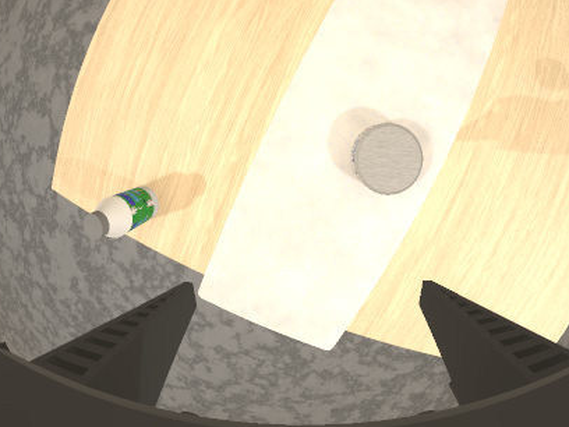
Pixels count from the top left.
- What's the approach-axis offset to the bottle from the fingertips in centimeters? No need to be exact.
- Around 18 centimeters forward.
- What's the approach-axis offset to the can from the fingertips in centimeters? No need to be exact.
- Around 23 centimeters forward.
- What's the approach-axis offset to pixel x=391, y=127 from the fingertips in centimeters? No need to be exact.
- Around 24 centimeters forward.
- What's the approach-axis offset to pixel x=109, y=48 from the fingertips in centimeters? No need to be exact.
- Around 27 centimeters forward.
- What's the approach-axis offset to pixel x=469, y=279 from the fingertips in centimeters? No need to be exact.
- Around 27 centimeters forward.
